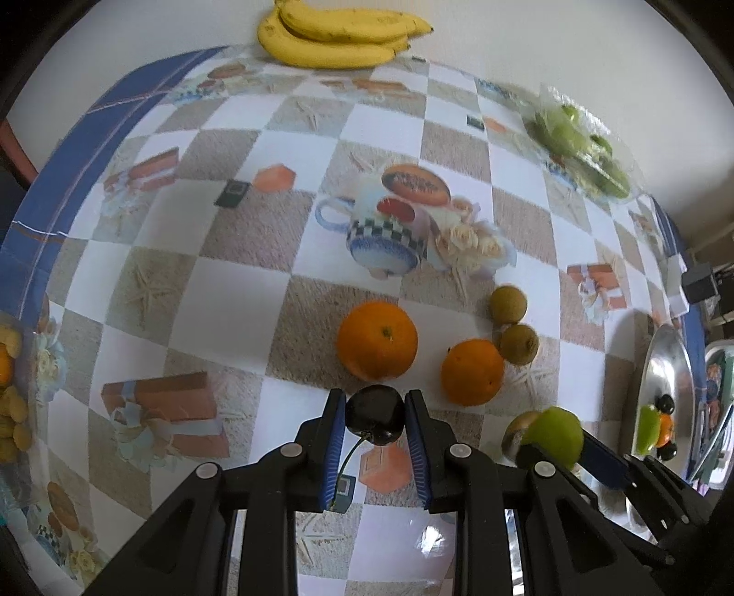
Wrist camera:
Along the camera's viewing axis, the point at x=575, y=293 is 0.20 meters out.
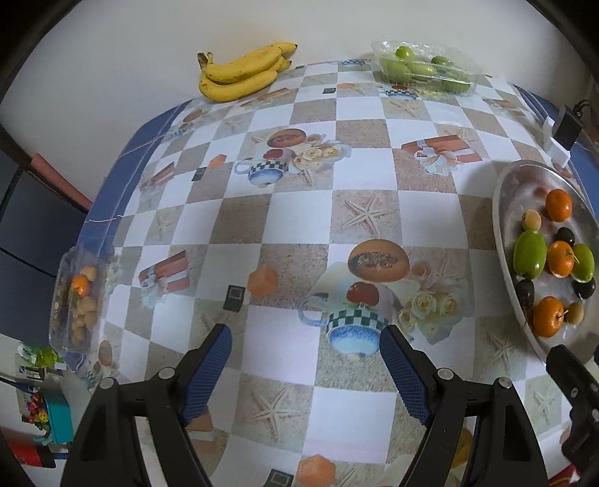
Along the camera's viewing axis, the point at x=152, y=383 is 0.06 meters out.
